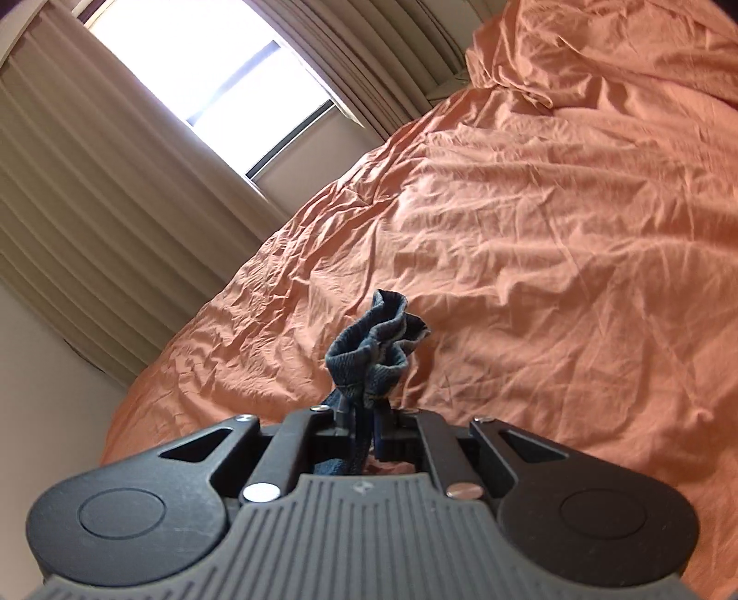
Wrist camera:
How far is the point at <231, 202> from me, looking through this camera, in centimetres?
127.4
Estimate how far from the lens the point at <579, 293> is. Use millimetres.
229
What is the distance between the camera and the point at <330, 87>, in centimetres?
113.4
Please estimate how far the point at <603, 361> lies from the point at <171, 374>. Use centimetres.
92.0
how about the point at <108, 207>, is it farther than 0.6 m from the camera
yes
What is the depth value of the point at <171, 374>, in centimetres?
79.4
